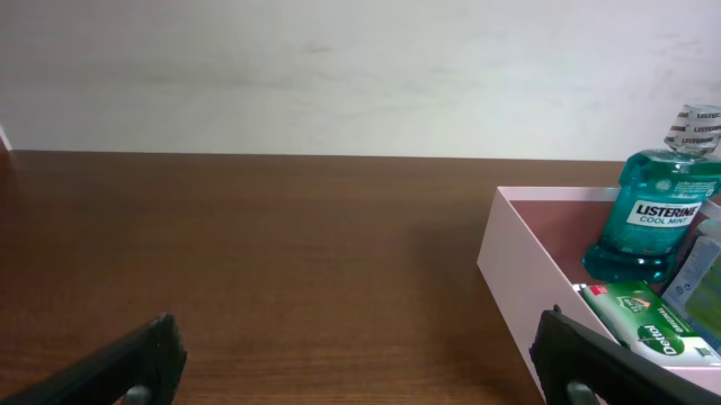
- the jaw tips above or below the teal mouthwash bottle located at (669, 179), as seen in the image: below
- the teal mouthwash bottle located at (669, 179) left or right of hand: right
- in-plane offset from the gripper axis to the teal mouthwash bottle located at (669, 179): 26 cm to the right and 4 cm down
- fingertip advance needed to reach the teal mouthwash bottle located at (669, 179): 21 cm
